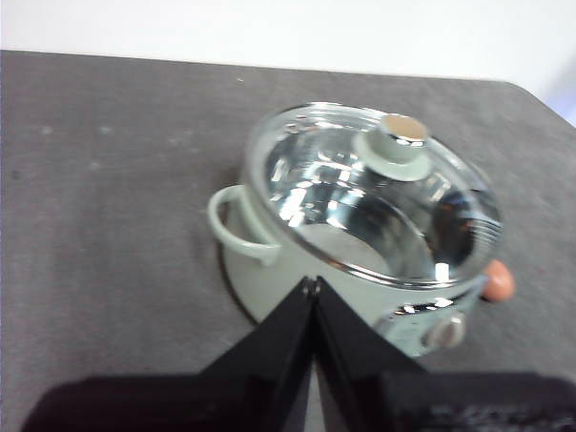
1. how far in front of the tool tip is the lid, along the approach
Reply in plain English.
For the fingertips to be even with the lid, the arm must advance 349 mm.
2. Horizontally speaking, is the egg right of the tool tip? (yes/no)
Yes
3. Which direction and how far sideways to align the fingertips with the lid? Reply in plain English.
Laterally, the lid lies away from the gripper tips by 31 mm right.
4. After a 600 mm push forward along its pointing axis, is the end effector still shy of the egg? (yes/no)
No
